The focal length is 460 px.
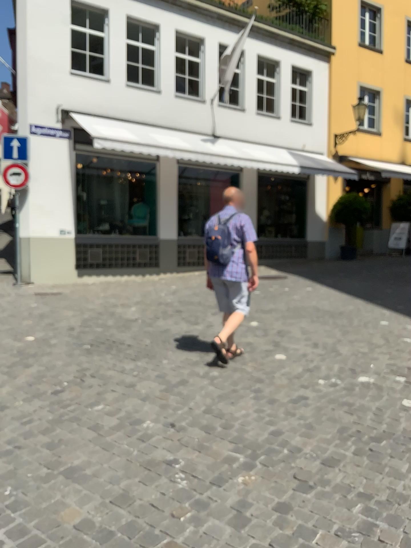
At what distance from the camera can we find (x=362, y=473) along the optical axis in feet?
8.22

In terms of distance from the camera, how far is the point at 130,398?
3492mm

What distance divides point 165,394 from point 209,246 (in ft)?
4.63

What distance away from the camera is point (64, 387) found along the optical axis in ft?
12.1

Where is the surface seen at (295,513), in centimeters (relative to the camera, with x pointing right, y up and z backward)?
(41, -112, -215)

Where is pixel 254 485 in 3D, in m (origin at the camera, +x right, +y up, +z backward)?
(0.25, -1.09, -2.37)

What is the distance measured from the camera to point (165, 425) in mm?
3027

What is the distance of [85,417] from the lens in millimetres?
3166

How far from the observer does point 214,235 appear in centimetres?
421

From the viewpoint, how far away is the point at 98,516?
7.01 ft

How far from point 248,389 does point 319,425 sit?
2.44 ft

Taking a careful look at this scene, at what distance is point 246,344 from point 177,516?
2.85 meters

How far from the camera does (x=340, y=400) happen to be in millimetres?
3508

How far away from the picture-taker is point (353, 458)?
266 centimetres

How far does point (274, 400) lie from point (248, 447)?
77 cm

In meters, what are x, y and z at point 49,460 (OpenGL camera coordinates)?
(-0.89, -1.06, -2.62)
